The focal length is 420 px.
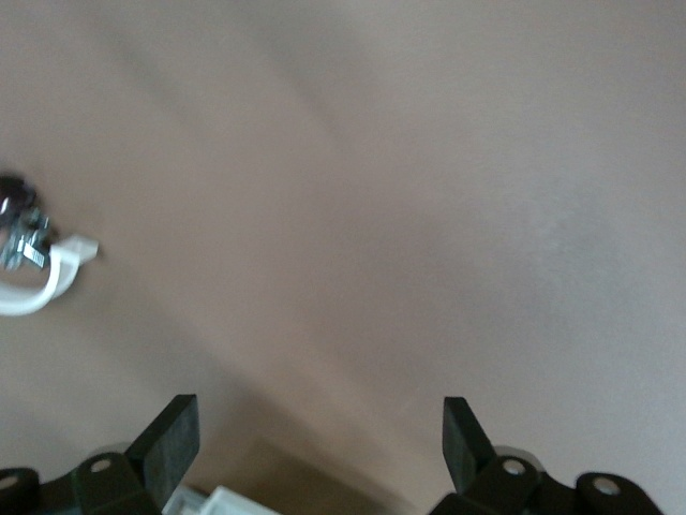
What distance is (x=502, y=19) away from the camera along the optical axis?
24.1cm

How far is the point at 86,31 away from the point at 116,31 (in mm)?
22

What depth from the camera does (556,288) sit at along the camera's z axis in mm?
317

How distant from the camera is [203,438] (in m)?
0.464

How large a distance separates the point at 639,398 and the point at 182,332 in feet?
1.355

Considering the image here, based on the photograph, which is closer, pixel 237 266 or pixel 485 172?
pixel 485 172

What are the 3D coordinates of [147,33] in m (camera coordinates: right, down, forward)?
(-0.131, -0.151, 0.272)

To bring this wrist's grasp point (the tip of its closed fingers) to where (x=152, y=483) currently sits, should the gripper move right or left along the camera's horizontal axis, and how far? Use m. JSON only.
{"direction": "left", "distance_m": 0.045}

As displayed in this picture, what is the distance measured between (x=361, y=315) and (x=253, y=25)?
0.229 metres

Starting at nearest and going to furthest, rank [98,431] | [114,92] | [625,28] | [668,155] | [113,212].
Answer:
1. [625,28]
2. [668,155]
3. [114,92]
4. [113,212]
5. [98,431]

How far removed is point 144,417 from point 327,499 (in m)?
0.231

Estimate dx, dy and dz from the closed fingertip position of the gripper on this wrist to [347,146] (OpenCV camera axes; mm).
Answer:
(11, -143, 124)

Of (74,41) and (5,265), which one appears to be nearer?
(74,41)

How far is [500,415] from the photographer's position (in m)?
0.387

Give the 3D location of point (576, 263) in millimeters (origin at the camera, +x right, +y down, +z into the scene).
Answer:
(170, 1, 306)

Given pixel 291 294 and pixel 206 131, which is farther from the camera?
pixel 291 294

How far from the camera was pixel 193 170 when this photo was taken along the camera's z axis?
31.2 centimetres

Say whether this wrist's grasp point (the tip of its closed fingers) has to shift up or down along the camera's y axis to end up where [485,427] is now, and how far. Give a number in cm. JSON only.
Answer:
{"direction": "down", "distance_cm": 9.7}

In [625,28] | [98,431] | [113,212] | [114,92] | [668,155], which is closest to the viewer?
[625,28]

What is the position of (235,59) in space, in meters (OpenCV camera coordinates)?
(-0.073, -0.133, 0.272)

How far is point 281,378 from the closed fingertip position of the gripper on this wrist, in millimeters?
249

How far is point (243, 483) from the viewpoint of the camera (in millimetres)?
494

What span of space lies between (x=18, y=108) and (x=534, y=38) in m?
0.363

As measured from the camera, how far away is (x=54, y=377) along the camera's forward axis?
449 mm

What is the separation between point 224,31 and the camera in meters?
0.265

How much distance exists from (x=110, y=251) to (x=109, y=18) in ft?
0.595

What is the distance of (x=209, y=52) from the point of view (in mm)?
272
